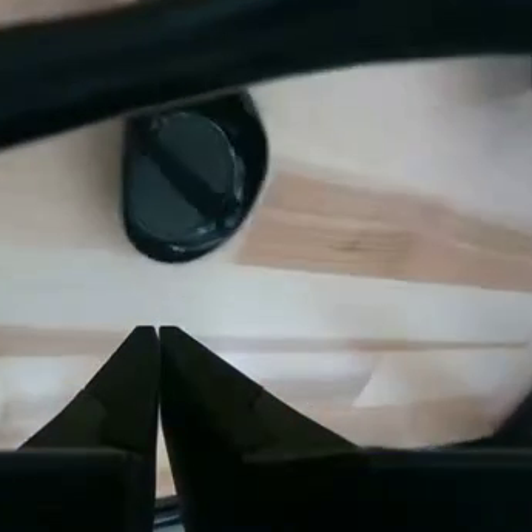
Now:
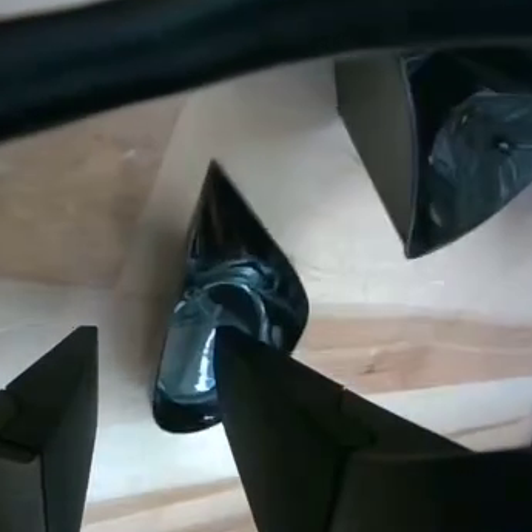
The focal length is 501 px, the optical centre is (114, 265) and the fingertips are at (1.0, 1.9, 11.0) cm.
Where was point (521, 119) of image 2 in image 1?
out of view
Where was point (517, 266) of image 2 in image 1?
[501, 155]
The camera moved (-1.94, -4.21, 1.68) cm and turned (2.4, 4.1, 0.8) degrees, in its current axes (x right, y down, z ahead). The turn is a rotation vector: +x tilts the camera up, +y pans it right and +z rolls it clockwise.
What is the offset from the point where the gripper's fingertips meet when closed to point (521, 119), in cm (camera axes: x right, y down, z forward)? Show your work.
In image 1: out of view, so can't triangulate
Depth ≈ 9.8 cm
Right of the camera = (x − centre x) × depth / focal length = (521 − 114) × 9.8 / 501 = 8.0 cm
Down from the camera = (y − centre y) × depth / focal length = (119 − 265) × 9.8 / 501 = -2.9 cm
Offset = (right, down, depth) − fingertips = (8.0, -2.9, 9.8) − (1.0, 1.9, 11.0) = (7.0, -4.8, -1.2) cm
Would the fingertips close on that exact spot? no
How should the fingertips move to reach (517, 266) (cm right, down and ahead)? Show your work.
In image 1: (501, 155)
Lens distortion: small
Corrected for the turn = (501, 155) rotated by (-2.4, -4.1, -0.8) degrees = (443, 177)
Parallax in y = 177 − 266 = -89 px
Pixels from centre = 177 − 265 = -88 px
Depth = (focal length × move down − pixels from centre × move ahead) / parallax = (501 × (-4.21) − (-88) × 1.68) / (-89) = (-2109.21 − (-147.84)) / (-89) = -1961.37 / (-89) = 22.0 cm
Right of the camera ≈ 17.9 cm
Down from the camera ≈ 0.0 cm
Offset = (right, down, depth) − fingertips = (17.9, 0.0, 22.0) − (1.0, 1.9, 11.0) = (16.9, -1.9, 11.0) cm
Would the fingertips close on that exact spot? no
